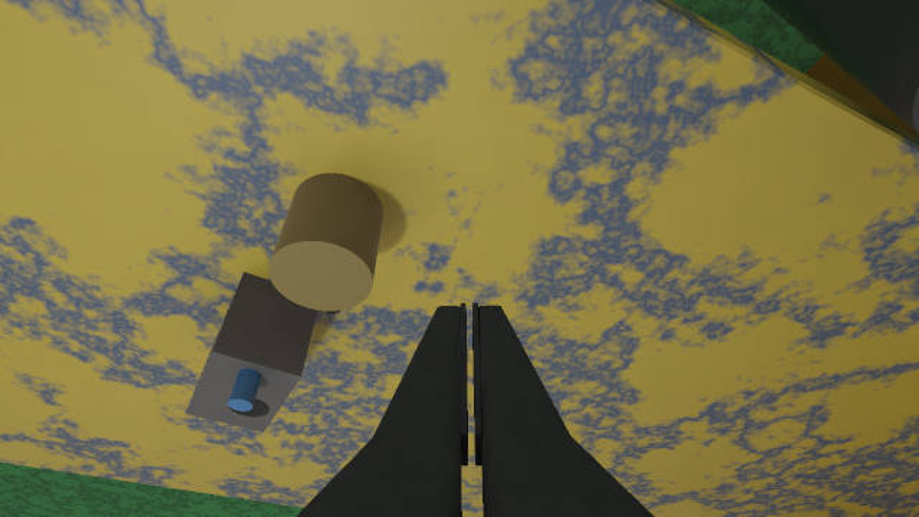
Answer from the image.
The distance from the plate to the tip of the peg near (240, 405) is 0.9 inches.
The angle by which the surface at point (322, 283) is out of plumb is 90 deg.
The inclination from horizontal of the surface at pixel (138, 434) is 0 deg.
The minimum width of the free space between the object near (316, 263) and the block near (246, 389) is 2.4 inches.
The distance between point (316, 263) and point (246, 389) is 4.3 inches.
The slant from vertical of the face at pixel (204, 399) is 90 deg.
